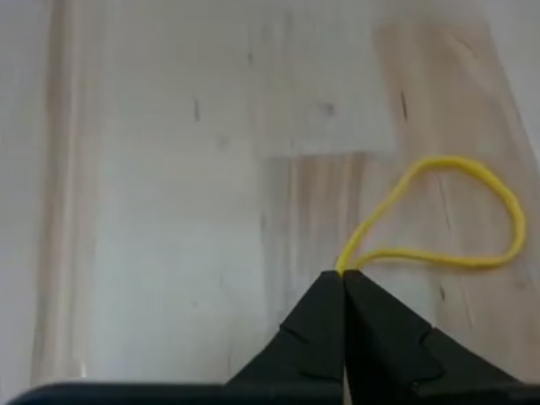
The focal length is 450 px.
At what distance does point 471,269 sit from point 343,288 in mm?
50

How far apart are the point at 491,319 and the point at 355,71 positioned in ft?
0.282

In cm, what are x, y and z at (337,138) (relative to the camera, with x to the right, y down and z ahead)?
(2.1, -1.9, 13.7)

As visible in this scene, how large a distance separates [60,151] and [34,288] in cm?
3.9

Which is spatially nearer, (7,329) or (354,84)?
(7,329)

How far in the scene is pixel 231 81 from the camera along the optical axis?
14.3 cm

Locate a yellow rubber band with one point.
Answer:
[444,215]

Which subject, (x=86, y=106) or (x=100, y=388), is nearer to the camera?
(x=100, y=388)

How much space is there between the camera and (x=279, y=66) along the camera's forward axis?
5.75 inches

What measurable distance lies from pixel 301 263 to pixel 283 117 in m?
0.046

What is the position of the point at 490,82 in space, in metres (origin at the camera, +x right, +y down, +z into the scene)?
(0.074, -0.040, 0.147)

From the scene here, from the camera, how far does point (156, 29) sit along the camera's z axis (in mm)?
150

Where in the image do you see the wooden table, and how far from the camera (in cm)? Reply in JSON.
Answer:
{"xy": [160, 163], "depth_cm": 13.2}

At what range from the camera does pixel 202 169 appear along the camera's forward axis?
0.431ft

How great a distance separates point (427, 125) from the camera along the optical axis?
13.9cm

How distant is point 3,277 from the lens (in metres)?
0.118

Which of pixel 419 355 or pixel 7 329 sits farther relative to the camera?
pixel 7 329

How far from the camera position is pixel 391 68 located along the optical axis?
14.7 cm

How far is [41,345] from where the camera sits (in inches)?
4.43
